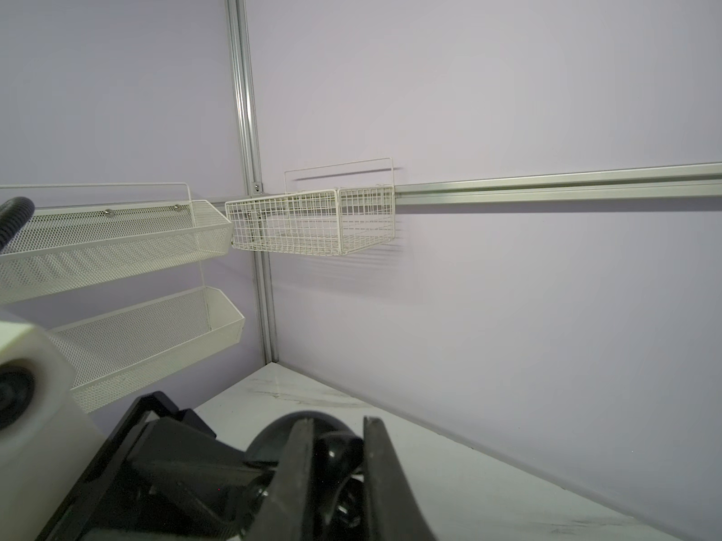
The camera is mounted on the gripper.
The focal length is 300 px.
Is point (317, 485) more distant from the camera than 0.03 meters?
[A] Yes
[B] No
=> A
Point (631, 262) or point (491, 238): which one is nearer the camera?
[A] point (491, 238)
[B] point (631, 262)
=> B
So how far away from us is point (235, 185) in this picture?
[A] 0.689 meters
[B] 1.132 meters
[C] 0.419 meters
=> A
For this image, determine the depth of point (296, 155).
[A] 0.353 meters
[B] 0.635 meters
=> B
